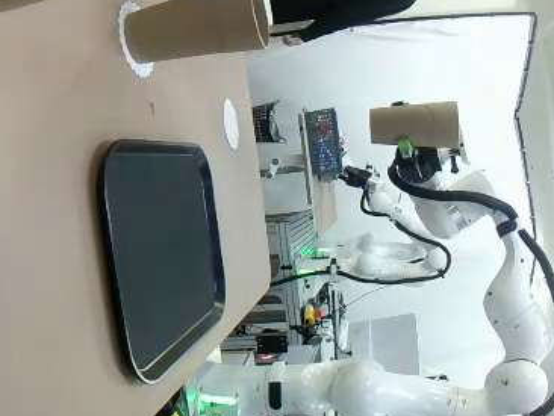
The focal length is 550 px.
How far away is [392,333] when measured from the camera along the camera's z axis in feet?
8.244

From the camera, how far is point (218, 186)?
35.71 inches

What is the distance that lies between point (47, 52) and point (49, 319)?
23.3cm

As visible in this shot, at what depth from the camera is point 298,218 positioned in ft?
9.219

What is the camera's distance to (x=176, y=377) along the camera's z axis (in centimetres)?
64.5

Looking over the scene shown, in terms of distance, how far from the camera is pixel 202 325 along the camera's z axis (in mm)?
737

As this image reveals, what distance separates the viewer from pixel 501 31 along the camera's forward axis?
328.9 centimetres

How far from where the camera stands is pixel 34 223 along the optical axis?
0.404 meters

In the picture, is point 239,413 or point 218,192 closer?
point 218,192

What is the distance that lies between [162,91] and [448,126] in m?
0.509

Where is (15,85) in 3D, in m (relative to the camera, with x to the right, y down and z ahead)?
(-0.205, -0.102, 0.396)

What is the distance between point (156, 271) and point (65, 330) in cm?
19.7

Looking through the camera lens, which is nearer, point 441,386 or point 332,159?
point 441,386

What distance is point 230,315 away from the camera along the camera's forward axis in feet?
2.954

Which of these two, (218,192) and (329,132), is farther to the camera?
(329,132)

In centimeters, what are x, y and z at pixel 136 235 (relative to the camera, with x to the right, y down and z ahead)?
(-15.0, 2.8, 57.8)

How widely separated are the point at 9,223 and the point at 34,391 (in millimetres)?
130

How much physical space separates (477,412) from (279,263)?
1738 millimetres

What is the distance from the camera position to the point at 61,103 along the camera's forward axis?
0.460 m

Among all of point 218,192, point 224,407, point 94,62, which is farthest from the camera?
point 224,407

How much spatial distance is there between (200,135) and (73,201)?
0.392m

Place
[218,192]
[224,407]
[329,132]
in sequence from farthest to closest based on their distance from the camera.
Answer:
1. [329,132]
2. [224,407]
3. [218,192]

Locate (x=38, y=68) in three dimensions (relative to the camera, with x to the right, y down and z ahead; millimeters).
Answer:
(-199, -122, 426)
